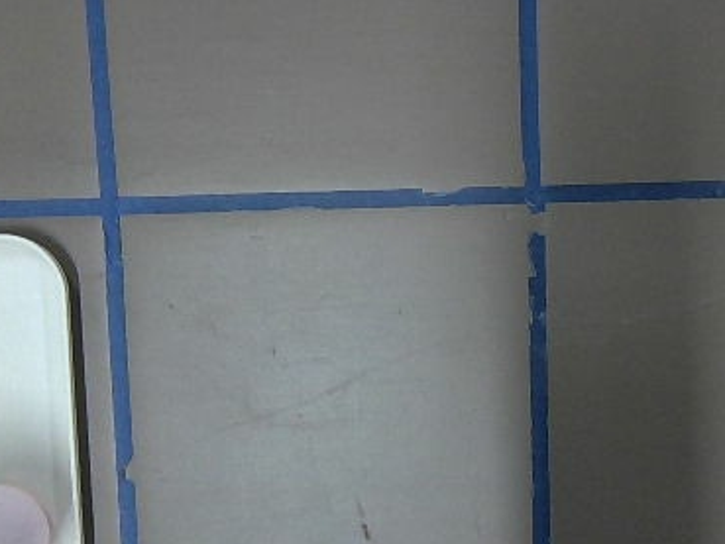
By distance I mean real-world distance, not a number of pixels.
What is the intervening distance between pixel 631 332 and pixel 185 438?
0.869 ft

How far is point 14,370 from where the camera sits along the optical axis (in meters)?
0.546

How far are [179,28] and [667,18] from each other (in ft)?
0.887

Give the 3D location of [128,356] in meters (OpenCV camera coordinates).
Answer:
(-0.133, 0.048, 0.542)

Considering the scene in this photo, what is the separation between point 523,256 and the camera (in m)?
0.511

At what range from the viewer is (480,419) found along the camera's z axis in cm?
52.6

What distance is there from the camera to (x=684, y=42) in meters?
0.486

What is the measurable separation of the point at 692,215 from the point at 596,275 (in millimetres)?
64

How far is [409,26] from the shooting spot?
1.644 feet

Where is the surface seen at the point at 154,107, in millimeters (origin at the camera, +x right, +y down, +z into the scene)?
(-116, -93, 521)

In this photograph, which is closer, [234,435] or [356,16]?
[356,16]

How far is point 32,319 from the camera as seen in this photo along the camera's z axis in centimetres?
54.1

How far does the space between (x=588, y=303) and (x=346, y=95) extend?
0.180 metres

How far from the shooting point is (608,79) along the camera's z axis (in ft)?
1.619

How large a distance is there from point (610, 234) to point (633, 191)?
0.028m

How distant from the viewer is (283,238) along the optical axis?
524 millimetres

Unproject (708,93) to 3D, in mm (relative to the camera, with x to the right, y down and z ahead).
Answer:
(192, -99, 489)

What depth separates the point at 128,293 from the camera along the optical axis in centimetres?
53.7

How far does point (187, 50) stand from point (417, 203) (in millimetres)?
154

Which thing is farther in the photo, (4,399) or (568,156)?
(4,399)
